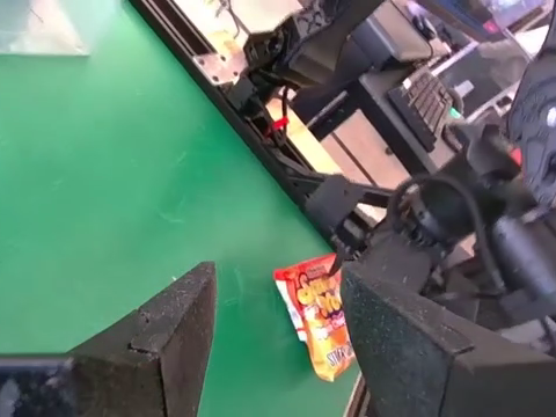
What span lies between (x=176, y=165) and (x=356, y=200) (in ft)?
0.642

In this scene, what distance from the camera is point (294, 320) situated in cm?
39.3

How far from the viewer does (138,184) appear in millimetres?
360

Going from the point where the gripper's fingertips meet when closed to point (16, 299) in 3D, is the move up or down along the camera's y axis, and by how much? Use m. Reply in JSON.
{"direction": "down", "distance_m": 0.042}

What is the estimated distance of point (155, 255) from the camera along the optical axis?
33.4 cm

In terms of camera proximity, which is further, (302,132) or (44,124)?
(302,132)

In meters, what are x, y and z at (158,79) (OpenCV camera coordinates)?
(-0.151, -0.163, 0.462)

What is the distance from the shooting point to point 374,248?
0.323 metres

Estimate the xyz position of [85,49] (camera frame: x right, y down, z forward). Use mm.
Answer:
(-217, -179, 403)

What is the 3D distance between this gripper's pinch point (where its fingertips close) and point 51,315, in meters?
0.222

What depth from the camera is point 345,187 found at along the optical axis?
37.1cm

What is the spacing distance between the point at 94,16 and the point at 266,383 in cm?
46.1

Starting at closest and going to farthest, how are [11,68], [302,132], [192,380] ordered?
[192,380]
[11,68]
[302,132]

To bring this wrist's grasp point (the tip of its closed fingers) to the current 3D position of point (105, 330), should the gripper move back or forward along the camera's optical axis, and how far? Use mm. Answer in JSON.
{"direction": "back", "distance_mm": 47}

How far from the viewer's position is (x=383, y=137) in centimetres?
83.4

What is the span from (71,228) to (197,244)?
0.395 ft

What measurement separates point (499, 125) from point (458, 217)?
7.5cm

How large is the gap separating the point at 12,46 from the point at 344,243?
37.4 cm

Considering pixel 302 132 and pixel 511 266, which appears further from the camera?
pixel 302 132

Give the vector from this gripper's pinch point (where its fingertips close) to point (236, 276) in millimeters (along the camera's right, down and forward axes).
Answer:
(-44, 50, 276)

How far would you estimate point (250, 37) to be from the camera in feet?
1.550

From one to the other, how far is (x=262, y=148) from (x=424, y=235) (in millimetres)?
261

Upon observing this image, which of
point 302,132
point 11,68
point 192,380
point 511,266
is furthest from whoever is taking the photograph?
point 302,132

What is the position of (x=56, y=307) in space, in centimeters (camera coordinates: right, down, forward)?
(-16.0, 7.2, 25.6)

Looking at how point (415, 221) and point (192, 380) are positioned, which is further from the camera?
point (415, 221)

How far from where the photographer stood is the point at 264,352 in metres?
0.362

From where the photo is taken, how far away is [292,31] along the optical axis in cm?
43.1
